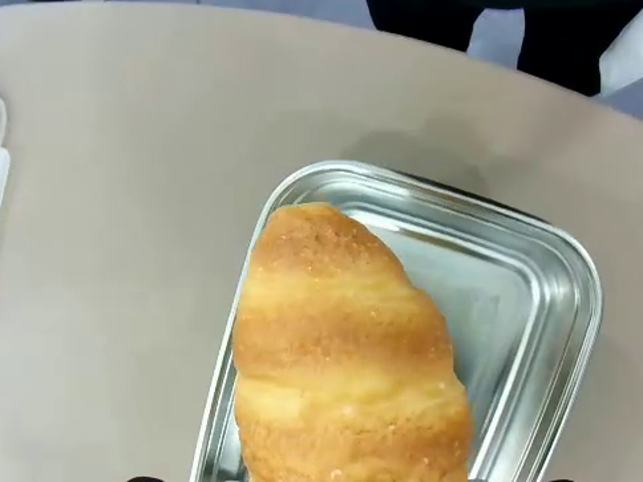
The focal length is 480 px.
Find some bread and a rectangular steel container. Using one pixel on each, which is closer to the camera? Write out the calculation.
Bread: pixel (354, 412), depth ≈ 8.4 cm
Rectangular steel container: pixel (513, 284), depth ≈ 20.6 cm
Comparison: 8.4 < 20.6
Answer: bread
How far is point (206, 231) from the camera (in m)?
0.227
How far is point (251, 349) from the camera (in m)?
0.091
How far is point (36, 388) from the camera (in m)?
0.253
